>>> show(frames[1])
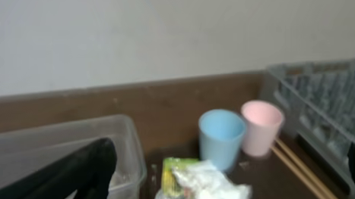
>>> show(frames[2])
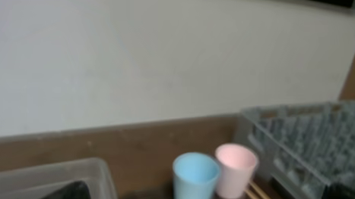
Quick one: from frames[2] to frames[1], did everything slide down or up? up
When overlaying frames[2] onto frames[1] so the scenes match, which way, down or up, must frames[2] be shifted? up
